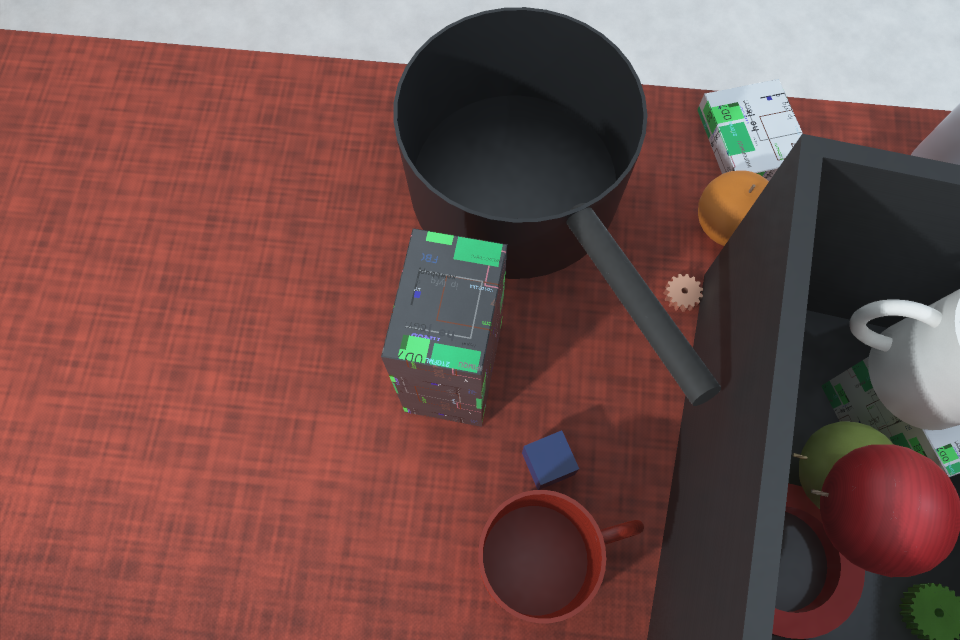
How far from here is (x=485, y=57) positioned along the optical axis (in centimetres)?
67.9

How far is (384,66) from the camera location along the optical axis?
2.466ft

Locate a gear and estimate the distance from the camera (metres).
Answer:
(686, 288), 0.659 metres

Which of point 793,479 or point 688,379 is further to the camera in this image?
point 793,479

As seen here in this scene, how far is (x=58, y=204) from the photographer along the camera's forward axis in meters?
0.701

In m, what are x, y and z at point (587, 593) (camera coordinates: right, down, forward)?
(0.074, 0.189, 0.526)

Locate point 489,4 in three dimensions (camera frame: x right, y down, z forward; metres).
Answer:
(0.020, -0.668, 1.608)

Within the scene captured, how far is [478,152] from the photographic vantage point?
2.340ft

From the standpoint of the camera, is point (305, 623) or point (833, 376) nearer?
point (305, 623)

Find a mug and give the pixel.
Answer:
(545, 555)

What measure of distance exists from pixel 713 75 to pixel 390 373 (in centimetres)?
127.3

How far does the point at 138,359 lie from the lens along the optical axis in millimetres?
650

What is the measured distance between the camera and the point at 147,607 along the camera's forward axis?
583 mm

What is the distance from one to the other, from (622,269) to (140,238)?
0.437m

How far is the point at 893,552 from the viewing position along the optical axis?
45.0cm

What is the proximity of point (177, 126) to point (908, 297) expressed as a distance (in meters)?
0.662

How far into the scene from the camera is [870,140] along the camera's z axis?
2.364ft

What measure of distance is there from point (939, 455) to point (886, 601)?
13.7 centimetres

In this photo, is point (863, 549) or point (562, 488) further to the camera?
point (562, 488)
